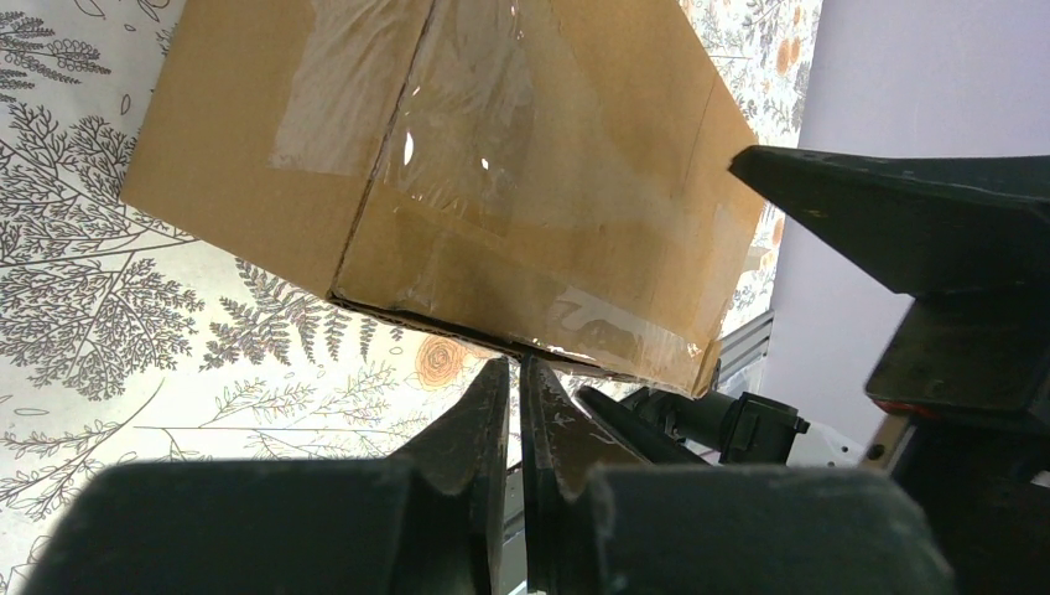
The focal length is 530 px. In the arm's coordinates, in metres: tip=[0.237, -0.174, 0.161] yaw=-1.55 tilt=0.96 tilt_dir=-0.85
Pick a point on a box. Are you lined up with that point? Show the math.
Box: pixel (453, 155)
Where the gripper would land if lowered straight down: (279, 273)
Error right in the picture ≈ -0.026 m, after correcting for the viewing angle (in raw pixels, the point is right of the landing spot)
Error up in the picture ≈ 0.060 m
Picture right, in the arm's axes = (cos(yaw), sin(yaw)) = (cos(-1.55), sin(-1.55)) = (0.021, -1.000)
Picture up, in the arm's axes = (-sin(yaw), cos(yaw)) = (1.000, 0.021)
Move = error right · picture right + error up · picture up = -0.026 · (0.021, -1.000) + 0.060 · (1.000, 0.021) = (0.059, 0.027) m
Goal = tip + move = (0.237, -0.174) + (0.059, 0.027) = (0.296, -0.147) m
Distance to move = √(0.059² + 0.027²) = 0.065 m
Lined up (within 0.02 m)? 0.065 ≥ 0.02, so no
